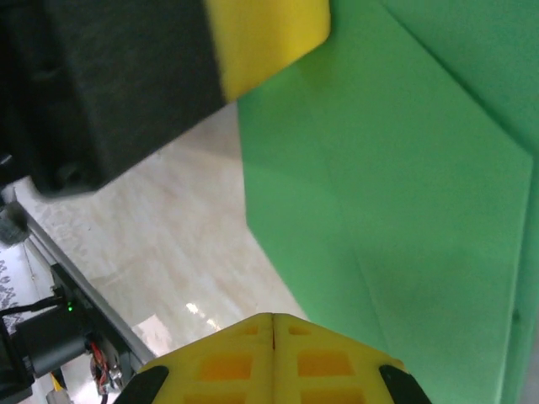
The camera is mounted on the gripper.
### How much farther forward along the gripper's pointing direction is the green paper located at 386,189 than the fingertips? Round it. Reply in plain English.
2 cm more.

### Relative to where the hand is now, is the green paper located at 386,189 left or right? Reply in plain English.
Right, I think.

### Vertically, in the tool's frame, how far is it from the tool tip's line to the green paper located at 386,189? Round it. Reply in plain English.
Looks like 4 cm up.

